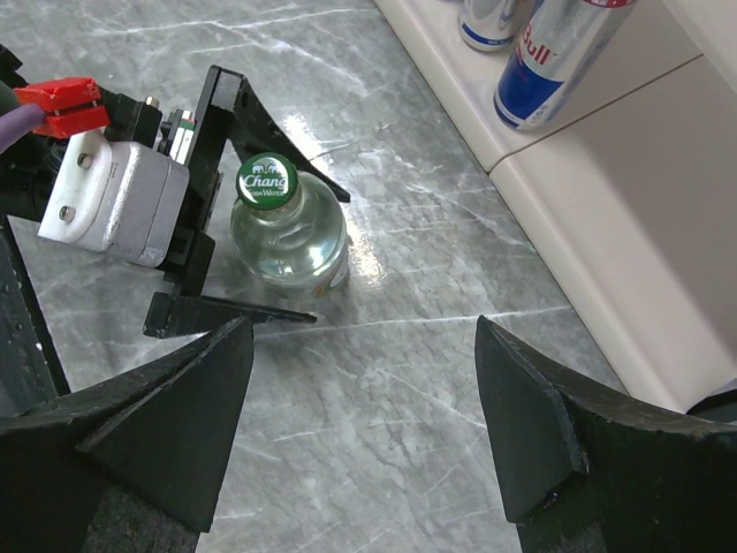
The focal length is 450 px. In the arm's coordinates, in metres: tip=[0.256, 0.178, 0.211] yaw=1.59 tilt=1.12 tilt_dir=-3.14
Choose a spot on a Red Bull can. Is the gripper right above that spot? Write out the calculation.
Red Bull can: pixel (567, 35)
Where the gripper would land: (362, 361)
Offset right in the picture ≈ 0.121 m
Offset up in the picture ≈ 0.186 m
Picture right, in the arm's axes = (cos(yaw), sin(yaw)) = (cos(1.59), sin(1.59)) = (-0.019, 1.000)
Picture up, in the arm's axes = (-sin(yaw), cos(yaw)) = (-1.000, -0.019)
Move = offset right × picture right + offset up × picture up = 0.121 × (-0.019, 1.000) + 0.186 × (-1.000, -0.019) = (-0.188, 0.117) m
New position = tip + move = (0.256, 0.178) + (-0.188, 0.117) = (0.068, 0.295) m
Distance to move = √((-0.188)² + 0.117²) = 0.221 m
Lined up (within 0.02 m)? 0.221 ≥ 0.02, so no
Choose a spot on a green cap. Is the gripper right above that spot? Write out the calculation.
Green cap: pixel (267, 177)
Where the gripper would land: (362, 361)
Offset right in the picture ≈ -0.042 m
Offset up in the picture ≈ 0.070 m
Picture right, in the arm's axes = (cos(yaw), sin(yaw)) = (cos(1.59), sin(1.59)) = (-0.019, 1.000)
Picture up, in the arm's axes = (-sin(yaw), cos(yaw)) = (-1.000, -0.019)
Move = offset right × picture right + offset up × picture up = -0.042 × (-0.019, 1.000) + 0.070 × (-1.000, -0.019) = (-0.069, -0.043) m
New position = tip + move = (0.256, 0.178) + (-0.069, -0.043) = (0.187, 0.135) m
Distance to move = √((-0.069)² + (-0.043)²) = 0.081 m
Lined up (within 0.02 m)? 0.081 ≥ 0.02, so no
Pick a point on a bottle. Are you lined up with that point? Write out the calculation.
Bottle: pixel (288, 219)
Where the gripper would land: (362, 361)
Offset right in the picture ≈ -0.035 m
Offset up in the picture ≈ 0.058 m
Picture right, in the arm's axes = (cos(yaw), sin(yaw)) = (cos(1.59), sin(1.59)) = (-0.019, 1.000)
Picture up, in the arm's axes = (-sin(yaw), cos(yaw)) = (-1.000, -0.019)
Move = offset right × picture right + offset up × picture up = -0.035 × (-0.019, 1.000) + 0.058 × (-1.000, -0.019) = (-0.057, -0.036) m
New position = tip + move = (0.256, 0.178) + (-0.057, -0.036) = (0.199, 0.142) m
Distance to move = √((-0.057)² + (-0.036)²) = 0.067 m
Lined up (within 0.02 m)? 0.067 ≥ 0.02, so no
